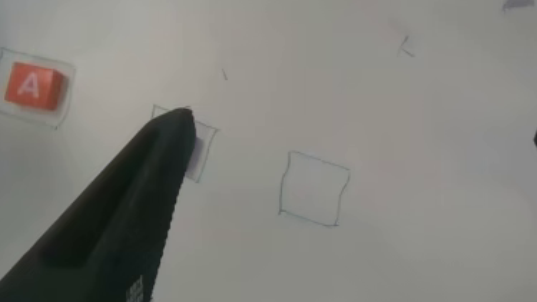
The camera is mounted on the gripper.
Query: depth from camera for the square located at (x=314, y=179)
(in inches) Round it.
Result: About 14 inches
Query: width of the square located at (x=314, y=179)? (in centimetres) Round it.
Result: About 5 centimetres
